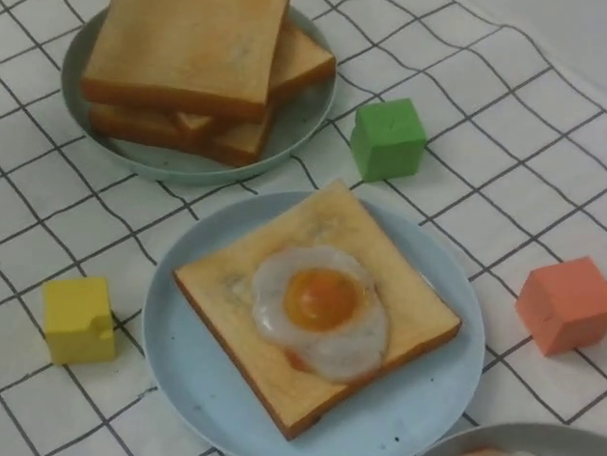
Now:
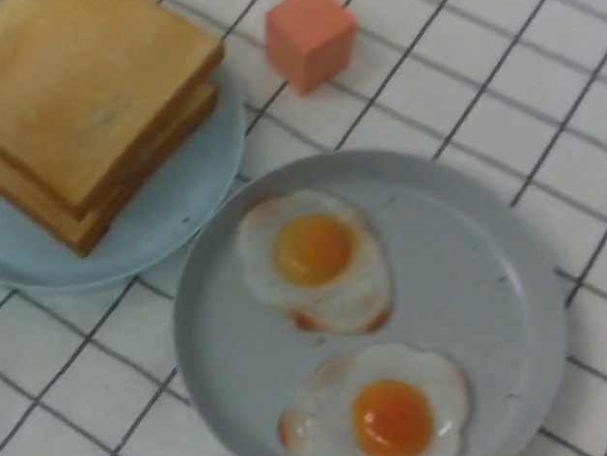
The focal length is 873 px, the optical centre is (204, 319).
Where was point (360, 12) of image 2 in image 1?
out of view
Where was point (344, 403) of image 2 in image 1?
out of view
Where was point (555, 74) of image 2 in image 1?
out of view
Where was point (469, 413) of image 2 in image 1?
out of view
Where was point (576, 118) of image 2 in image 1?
out of view
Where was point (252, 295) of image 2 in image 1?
out of view
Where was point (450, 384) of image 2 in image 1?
out of view
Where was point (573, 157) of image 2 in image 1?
out of view
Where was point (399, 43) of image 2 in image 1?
out of view
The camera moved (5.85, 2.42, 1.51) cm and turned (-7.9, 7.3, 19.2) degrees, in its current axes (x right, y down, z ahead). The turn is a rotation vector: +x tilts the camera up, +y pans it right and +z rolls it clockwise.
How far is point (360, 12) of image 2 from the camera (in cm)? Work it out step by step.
Same point in image 1: out of view, so can't triangulate
Depth by eye: about 51.9 cm
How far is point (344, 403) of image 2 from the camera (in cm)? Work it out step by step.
Same point in image 1: out of view, so can't triangulate
Depth by eye: about 41.2 cm
